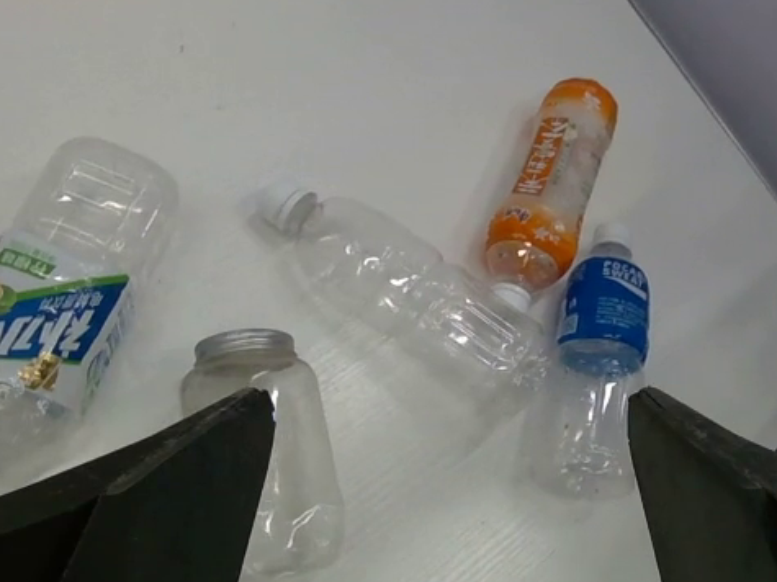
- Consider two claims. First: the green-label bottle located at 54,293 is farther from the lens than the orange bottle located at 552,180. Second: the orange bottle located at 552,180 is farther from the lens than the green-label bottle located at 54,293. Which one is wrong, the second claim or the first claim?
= the first claim
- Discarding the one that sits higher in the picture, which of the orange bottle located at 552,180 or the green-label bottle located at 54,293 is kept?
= the green-label bottle
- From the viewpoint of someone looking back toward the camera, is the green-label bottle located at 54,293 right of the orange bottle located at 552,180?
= yes
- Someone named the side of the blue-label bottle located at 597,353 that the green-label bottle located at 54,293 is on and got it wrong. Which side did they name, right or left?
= right
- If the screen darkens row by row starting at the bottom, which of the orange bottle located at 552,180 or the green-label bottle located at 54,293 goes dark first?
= the green-label bottle
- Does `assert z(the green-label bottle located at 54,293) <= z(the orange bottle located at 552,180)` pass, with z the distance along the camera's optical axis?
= yes
